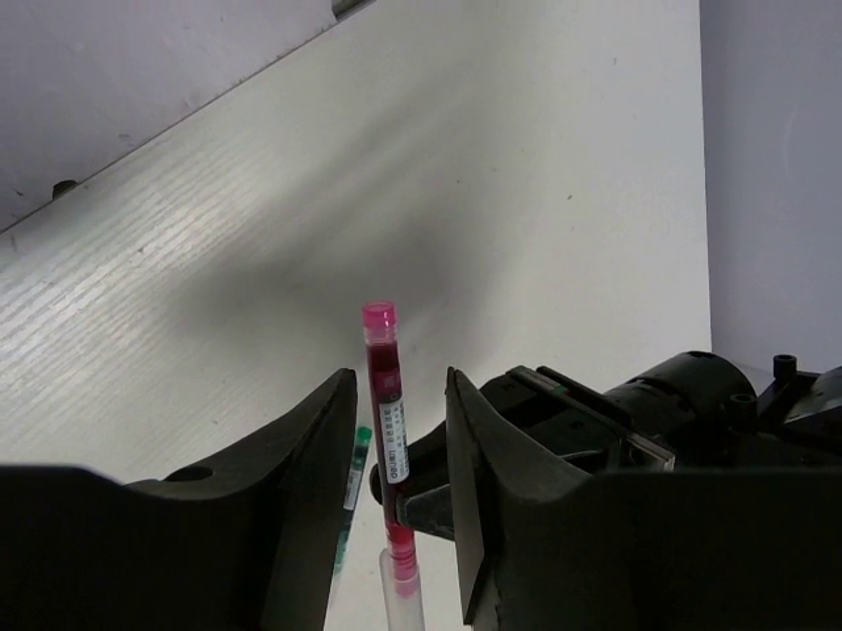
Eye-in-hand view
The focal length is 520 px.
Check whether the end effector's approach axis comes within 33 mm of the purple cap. Yes.
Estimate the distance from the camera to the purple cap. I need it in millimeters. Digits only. 146
